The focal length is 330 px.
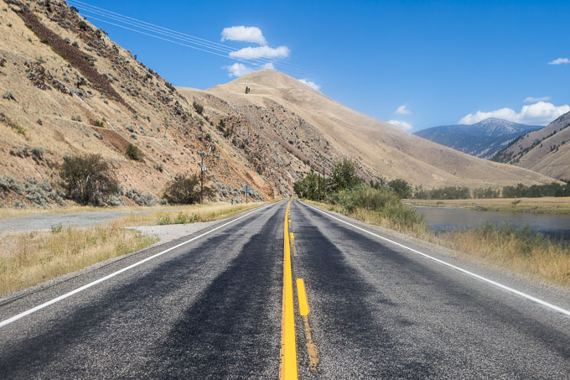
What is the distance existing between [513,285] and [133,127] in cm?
4862

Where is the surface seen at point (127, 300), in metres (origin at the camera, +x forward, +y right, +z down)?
(5.33, -2.48, 1.74)

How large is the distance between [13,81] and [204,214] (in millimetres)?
28050

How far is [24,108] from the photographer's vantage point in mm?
33052

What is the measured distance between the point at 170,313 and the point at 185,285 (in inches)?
59.1

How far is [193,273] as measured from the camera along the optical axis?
718cm

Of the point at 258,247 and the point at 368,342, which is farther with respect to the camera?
the point at 258,247

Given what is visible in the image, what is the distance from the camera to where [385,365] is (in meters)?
3.24

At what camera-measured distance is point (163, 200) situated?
3848 centimetres

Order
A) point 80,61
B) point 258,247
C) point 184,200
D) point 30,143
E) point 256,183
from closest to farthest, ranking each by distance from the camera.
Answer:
point 258,247, point 30,143, point 184,200, point 80,61, point 256,183

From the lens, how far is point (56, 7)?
57.1 metres

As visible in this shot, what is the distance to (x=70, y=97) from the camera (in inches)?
1619

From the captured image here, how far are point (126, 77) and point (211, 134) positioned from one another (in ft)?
60.7

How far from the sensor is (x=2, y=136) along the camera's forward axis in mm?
26951

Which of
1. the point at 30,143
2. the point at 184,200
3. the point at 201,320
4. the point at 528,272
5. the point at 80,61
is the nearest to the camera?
the point at 201,320

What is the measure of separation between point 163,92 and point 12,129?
122 ft

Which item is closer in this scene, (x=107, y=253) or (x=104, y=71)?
(x=107, y=253)

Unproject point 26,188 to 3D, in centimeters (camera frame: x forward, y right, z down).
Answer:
(2494, -1932, -15)

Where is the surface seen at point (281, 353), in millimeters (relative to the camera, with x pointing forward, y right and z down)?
(3447, -37, 1669)

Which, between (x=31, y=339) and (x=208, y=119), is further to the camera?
(x=208, y=119)

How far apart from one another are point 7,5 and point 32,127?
31485 millimetres

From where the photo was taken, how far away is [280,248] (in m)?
10.5

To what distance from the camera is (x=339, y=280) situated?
21.6 ft
